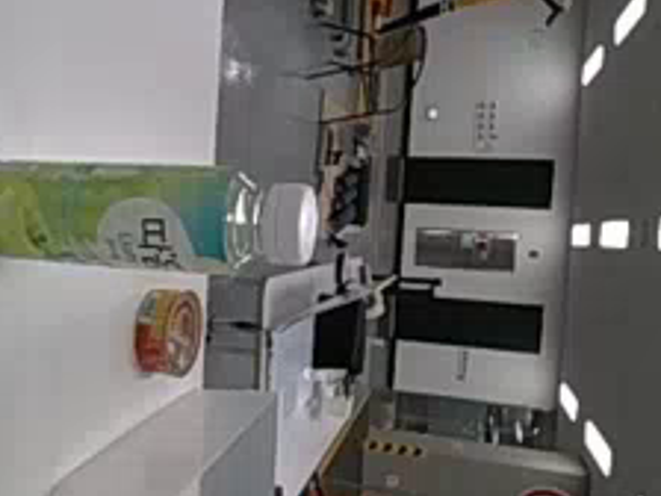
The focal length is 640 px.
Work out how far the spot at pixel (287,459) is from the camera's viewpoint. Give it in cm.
Depth: 150.3 centimeters.
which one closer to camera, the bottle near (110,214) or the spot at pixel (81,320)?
the bottle near (110,214)
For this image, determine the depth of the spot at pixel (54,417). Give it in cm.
About 40.7 centimeters.
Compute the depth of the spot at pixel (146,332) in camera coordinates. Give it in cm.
Roughly 51.1 centimeters.
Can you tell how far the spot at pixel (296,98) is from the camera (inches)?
It's 163.4 inches away.
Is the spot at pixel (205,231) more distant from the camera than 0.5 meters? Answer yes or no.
no
